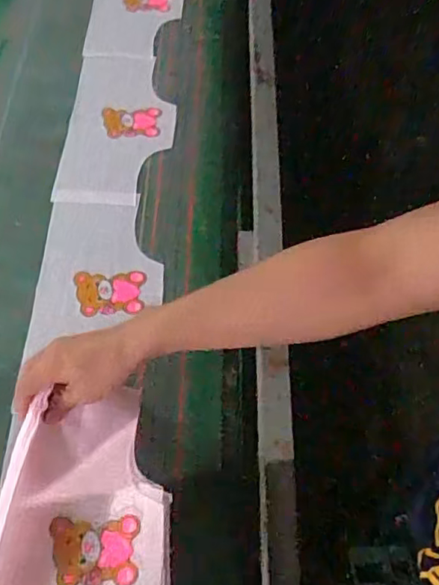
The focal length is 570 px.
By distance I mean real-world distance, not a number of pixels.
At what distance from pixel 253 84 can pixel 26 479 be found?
0.65m

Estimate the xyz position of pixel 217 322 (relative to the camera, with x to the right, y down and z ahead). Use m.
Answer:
(-0.002, 0.027, 0.507)

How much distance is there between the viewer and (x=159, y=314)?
20.46 inches

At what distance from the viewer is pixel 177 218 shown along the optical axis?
2.485 feet

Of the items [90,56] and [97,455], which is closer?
[97,455]

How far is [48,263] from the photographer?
0.71 m

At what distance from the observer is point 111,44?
901mm

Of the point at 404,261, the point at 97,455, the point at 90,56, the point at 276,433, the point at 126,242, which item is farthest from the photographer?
the point at 90,56

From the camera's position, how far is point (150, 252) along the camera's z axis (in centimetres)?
72.4

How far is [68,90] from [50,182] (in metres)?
0.15

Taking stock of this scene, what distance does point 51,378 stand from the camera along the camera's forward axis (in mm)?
547

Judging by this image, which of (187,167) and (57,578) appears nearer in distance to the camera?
(57,578)

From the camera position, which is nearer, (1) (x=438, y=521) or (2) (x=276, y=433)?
(1) (x=438, y=521)

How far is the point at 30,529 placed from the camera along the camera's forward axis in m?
0.52

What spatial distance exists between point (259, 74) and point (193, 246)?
12.05 inches

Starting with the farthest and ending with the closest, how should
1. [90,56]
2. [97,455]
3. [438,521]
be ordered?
[90,56], [97,455], [438,521]

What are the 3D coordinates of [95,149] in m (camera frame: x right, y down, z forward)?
(-0.175, -0.201, 0.795)

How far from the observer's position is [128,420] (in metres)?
0.58

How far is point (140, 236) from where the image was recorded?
73.3cm

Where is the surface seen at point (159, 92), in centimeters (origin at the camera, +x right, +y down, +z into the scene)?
(-9.0, -30.1, 85.0)

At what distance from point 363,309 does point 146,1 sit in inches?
28.95

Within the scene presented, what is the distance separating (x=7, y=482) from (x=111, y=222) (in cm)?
34.9

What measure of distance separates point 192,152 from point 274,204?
0.14 m
